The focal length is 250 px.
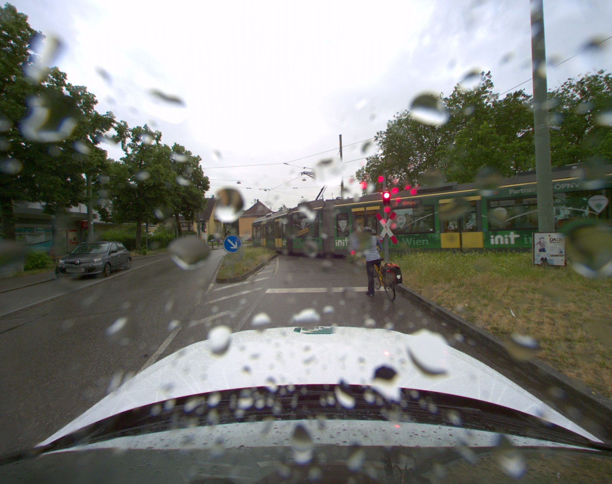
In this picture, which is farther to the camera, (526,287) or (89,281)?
(89,281)

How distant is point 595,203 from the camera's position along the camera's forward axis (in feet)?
30.6

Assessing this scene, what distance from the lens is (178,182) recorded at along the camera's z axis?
75.9ft

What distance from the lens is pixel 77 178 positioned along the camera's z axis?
15.4 metres

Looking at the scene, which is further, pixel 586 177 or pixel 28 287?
pixel 28 287

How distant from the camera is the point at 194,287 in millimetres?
8408

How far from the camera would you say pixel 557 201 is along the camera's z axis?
8591 mm

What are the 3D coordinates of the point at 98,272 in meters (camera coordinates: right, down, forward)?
(-8.72, 1.23, 10.83)

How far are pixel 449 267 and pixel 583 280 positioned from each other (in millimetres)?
2609

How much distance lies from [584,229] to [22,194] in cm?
2409

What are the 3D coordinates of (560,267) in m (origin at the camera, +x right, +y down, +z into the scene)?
(6.53, 0.64, 6.35)

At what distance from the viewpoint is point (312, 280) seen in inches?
317

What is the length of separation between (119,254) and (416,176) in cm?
3018

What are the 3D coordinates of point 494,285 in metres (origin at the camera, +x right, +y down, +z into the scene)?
(4.36, 0.98, 5.76)

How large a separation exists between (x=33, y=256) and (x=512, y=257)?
21276mm

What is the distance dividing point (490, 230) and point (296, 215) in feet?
34.3

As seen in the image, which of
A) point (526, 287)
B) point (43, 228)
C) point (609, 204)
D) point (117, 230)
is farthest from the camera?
point (117, 230)

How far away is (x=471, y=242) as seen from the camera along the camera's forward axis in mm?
10268

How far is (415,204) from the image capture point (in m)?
11.5

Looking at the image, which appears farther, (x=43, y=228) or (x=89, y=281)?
(x=43, y=228)

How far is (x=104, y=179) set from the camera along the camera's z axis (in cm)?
2111

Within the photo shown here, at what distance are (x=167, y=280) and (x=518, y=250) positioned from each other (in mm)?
13196

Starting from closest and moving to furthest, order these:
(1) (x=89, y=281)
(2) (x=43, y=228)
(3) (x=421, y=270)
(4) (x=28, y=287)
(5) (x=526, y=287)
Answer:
(5) (x=526, y=287) → (3) (x=421, y=270) → (4) (x=28, y=287) → (1) (x=89, y=281) → (2) (x=43, y=228)
